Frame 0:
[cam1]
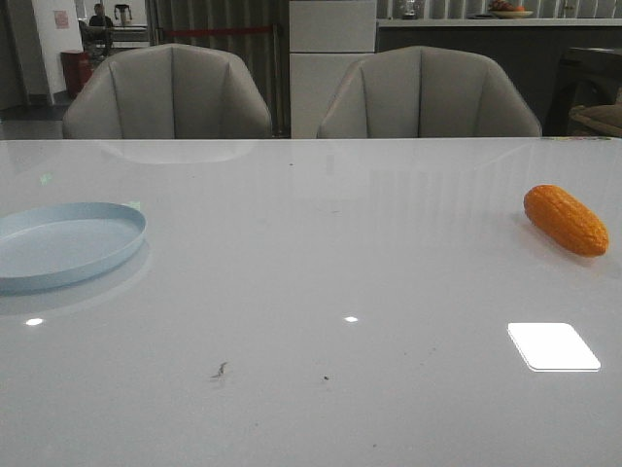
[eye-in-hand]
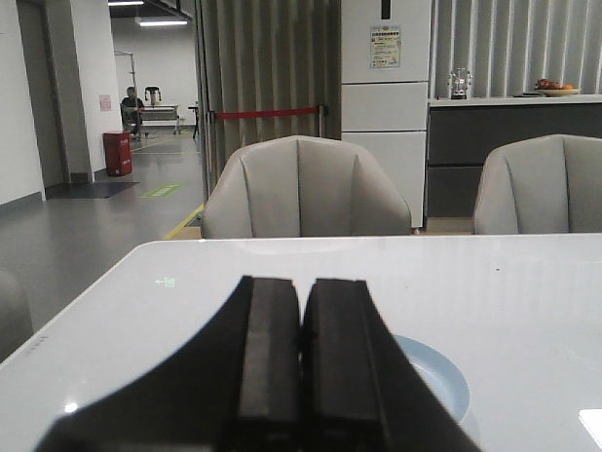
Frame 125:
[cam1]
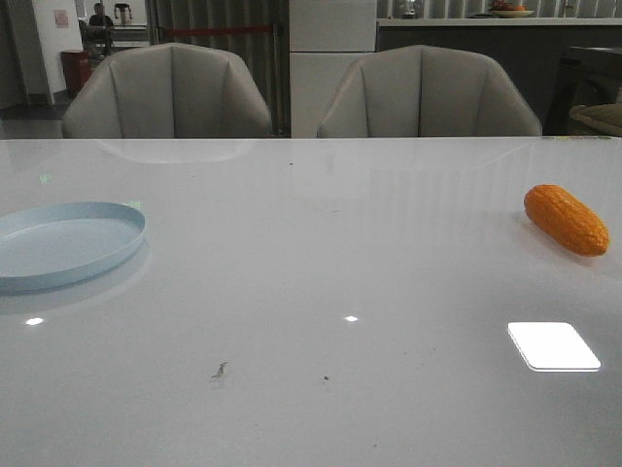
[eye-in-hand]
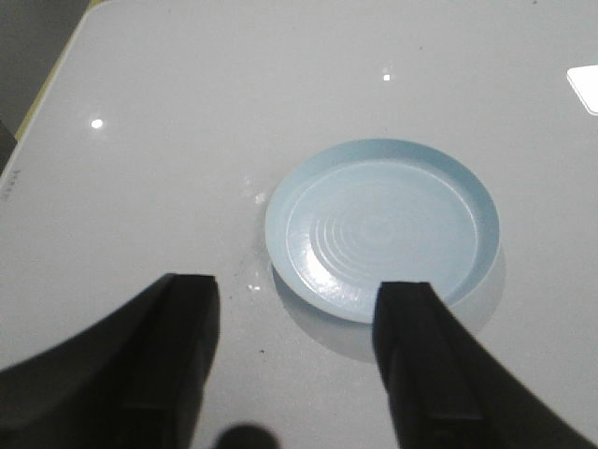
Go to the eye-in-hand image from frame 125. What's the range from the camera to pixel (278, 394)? Roughly 12.5 inches.
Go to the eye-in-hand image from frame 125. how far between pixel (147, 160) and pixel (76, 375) Roughly 17.2 inches.
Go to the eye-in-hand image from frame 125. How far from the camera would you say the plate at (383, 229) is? Roughly 15.3 inches.
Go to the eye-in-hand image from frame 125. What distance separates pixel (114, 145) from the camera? Roughly 20.0 inches.
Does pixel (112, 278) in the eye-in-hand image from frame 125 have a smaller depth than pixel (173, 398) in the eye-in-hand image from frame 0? No.
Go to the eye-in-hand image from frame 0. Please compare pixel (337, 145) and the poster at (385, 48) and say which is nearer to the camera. Pixel (337, 145).
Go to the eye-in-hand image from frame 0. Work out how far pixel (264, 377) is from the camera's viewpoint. Roughly 3.2 inches.
